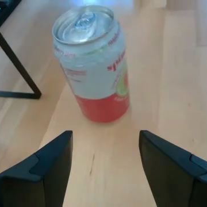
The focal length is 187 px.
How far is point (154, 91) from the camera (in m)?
0.244
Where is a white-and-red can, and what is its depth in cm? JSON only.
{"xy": [95, 63], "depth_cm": 14.8}
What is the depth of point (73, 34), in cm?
15.0
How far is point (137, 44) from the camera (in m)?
0.304
